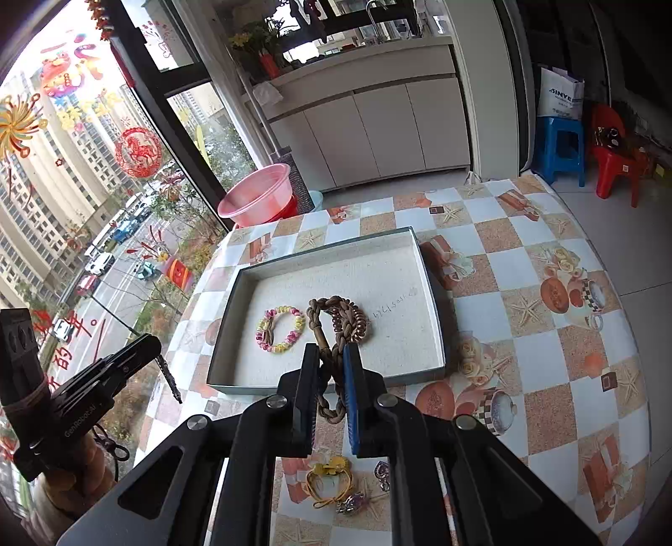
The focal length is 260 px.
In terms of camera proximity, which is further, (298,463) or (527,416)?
(298,463)

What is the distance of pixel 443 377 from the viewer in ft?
0.77

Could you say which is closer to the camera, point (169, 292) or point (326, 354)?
point (326, 354)

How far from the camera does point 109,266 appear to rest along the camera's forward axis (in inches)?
27.01

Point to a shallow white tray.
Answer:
[432,294]

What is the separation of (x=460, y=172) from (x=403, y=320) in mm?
1473

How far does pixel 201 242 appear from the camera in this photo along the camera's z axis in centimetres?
113.8

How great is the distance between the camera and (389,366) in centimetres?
26.8

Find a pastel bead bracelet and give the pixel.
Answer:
(280, 328)

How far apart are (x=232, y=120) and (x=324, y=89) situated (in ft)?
1.85

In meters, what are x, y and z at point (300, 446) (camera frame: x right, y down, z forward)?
(-0.008, 0.045, 0.063)

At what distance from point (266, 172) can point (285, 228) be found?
33.63 inches

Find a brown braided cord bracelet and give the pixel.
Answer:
(325, 336)

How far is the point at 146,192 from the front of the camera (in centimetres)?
82.3

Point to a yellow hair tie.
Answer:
(330, 479)

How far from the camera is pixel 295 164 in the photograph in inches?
53.75

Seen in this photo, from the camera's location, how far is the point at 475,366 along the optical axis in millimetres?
232

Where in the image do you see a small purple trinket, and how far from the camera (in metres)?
(353, 502), 0.178 metres

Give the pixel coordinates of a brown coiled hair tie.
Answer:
(359, 323)

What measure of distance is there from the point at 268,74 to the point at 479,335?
1.57 m

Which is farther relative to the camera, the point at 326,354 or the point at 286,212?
the point at 286,212

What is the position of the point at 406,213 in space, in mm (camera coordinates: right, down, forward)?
(135, -128, 424)

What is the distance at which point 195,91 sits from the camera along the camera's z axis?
0.99 meters
